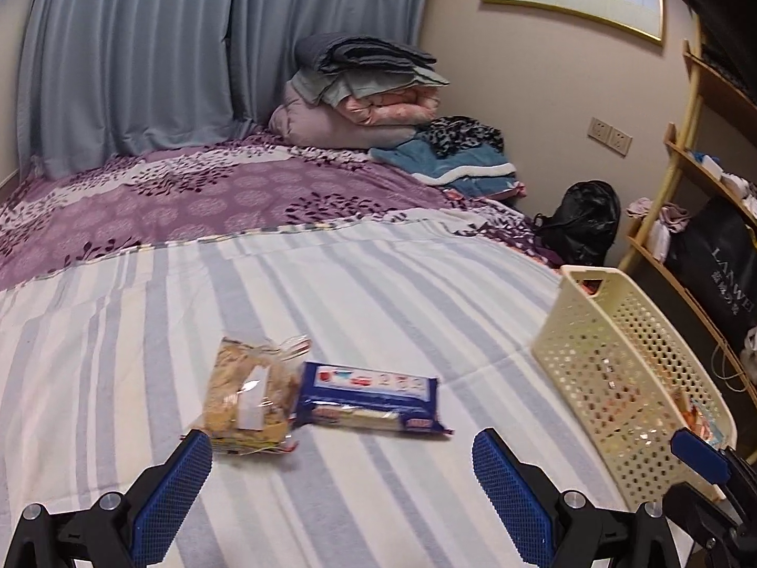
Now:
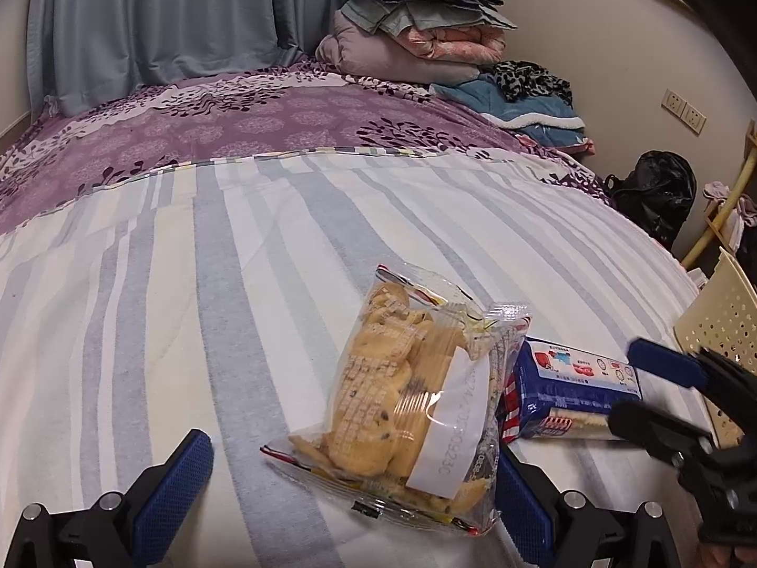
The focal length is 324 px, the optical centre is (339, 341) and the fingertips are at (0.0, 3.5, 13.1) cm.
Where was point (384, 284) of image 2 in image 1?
[225, 347]
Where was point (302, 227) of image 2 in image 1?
[208, 304]
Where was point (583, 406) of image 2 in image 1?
[353, 404]
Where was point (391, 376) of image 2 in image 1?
[227, 386]
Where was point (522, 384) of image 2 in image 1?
[300, 390]
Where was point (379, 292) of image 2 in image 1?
[222, 351]
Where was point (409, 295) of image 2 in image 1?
[240, 348]
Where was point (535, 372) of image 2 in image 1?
[312, 383]
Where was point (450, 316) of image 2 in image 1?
[258, 353]
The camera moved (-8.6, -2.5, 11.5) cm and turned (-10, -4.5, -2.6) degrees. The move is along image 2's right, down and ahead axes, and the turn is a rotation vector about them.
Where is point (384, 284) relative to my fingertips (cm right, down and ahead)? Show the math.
Match in image 1: (225, 347)
Lens distortion: too large to triangulate
Depth: about 13.5 cm
Right of the camera = (x - centre x) * depth / focal length = (384 - 339) * 13.5 / 324 = 1.9 cm
Down from the camera = (y - centre y) * depth / focal length = (284 - 341) * 13.5 / 324 = -2.4 cm
Offset = (right, down, depth) - fingertips = (1.9, -2.4, 13.5) - (0.0, 3.5, 13.1) = (1.9, -5.9, 0.4) cm
Between the fingers? no
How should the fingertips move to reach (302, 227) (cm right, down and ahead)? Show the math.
Match in image 1: (208, 304)
Lens distortion: too large to triangulate
Depth: about 20.5 cm
Right of the camera: about -2.5 cm
Down from the camera: about -7.6 cm
Offset = (right, down, depth) - fingertips = (-2.5, -7.6, 20.5) - (0.0, 3.5, 13.1) = (-2.5, -11.1, 7.4) cm
Between the fingers? no
